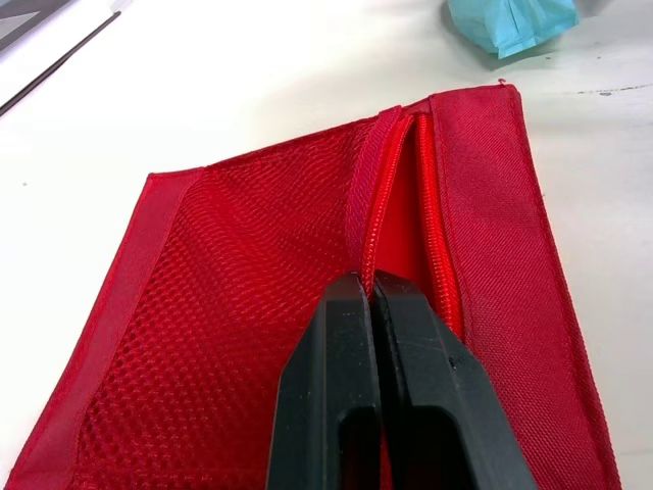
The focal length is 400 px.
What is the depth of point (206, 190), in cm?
18.4
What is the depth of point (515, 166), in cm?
13.2
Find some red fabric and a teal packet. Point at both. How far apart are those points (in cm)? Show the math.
Red fabric: at (235, 245), depth ≈ 15.2 cm
Teal packet: at (506, 28), depth ≈ 20.4 cm
Offset in the image plane ≈ 17.0 cm
Depth offset = 20.4 - 15.2 = 5.2 cm
Distance = sqrt(offset in the image plane^2 + depth offset^2) = sqrt(17.0^2 + 5.2^2) = 17.8 cm
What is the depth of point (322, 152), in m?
0.169
